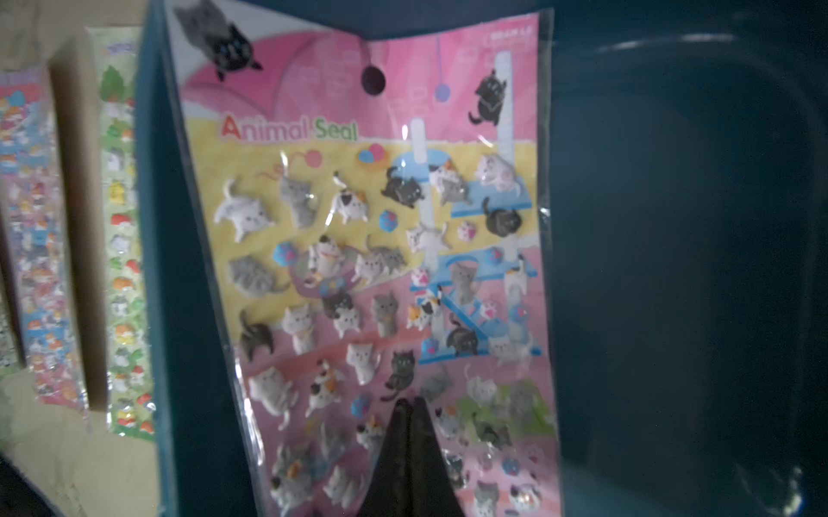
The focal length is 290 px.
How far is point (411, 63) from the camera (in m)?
0.088
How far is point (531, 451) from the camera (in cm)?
10.0
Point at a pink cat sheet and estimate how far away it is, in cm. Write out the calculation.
Pixel: (363, 149)
Endpoints: (210, 260), (541, 253)
Size in pixels = sqrt((541 - 210)^2 + (260 - 253)^2) = 331 px
Physical size: about 9.8 cm
Distance from the camera = focal length * physical size / size in pixels = 290 * 9.8 / 331 = 8.6 cm
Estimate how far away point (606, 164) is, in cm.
8.6
